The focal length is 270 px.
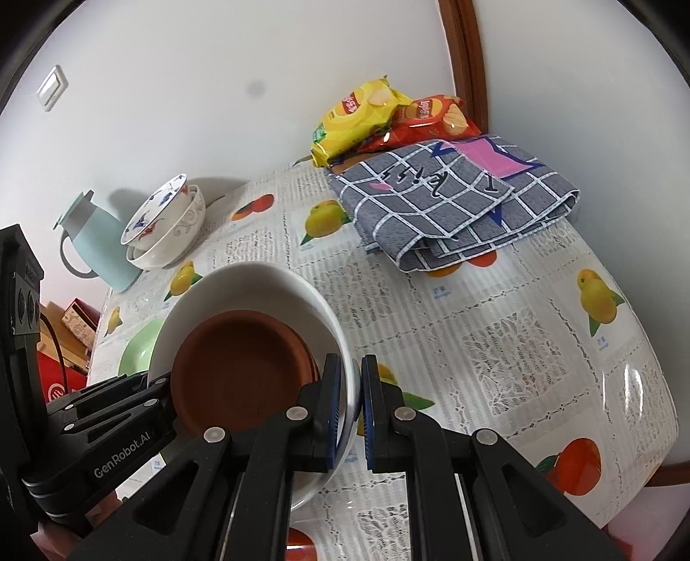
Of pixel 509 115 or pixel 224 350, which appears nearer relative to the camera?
pixel 224 350

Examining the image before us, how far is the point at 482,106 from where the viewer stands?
16.67 inches

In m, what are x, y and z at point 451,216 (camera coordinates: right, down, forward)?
(0.103, -0.079, 0.250)

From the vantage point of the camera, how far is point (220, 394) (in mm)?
114

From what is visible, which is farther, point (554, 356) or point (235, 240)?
point (235, 240)

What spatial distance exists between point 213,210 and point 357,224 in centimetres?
35.4

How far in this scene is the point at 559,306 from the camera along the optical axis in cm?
19.2

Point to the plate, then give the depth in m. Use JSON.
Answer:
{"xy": [259, 285], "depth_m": 0.132}

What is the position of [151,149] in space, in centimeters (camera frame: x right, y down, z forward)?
(-41.1, -29.7, 37.0)

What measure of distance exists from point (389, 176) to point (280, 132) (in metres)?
0.295

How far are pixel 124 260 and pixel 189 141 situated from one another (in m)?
0.284

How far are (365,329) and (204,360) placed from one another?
15.6 cm

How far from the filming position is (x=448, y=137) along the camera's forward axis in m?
0.326

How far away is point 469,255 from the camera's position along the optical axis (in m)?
0.244

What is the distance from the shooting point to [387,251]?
9.11 inches

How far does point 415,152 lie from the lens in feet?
0.984

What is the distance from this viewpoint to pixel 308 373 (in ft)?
0.364

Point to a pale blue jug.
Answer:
(95, 242)

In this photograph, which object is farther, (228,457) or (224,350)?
(224,350)
